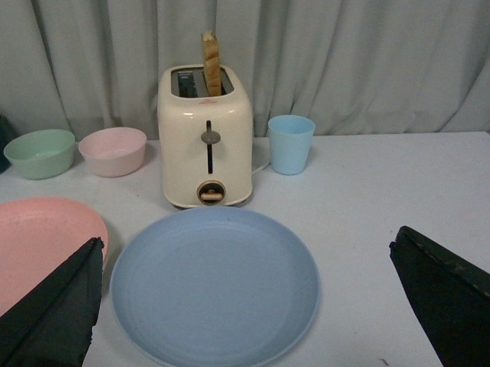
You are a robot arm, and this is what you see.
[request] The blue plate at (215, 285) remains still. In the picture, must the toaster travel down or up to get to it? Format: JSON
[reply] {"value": "down"}
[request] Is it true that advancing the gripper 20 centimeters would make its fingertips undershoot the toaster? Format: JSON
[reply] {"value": true}
